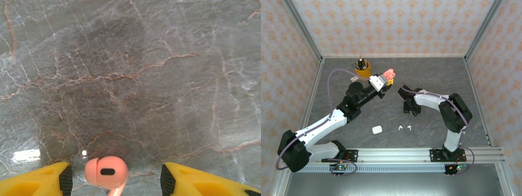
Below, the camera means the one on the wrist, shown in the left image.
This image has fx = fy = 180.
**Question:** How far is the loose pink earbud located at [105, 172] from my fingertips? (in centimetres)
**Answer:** About 0.8 centimetres

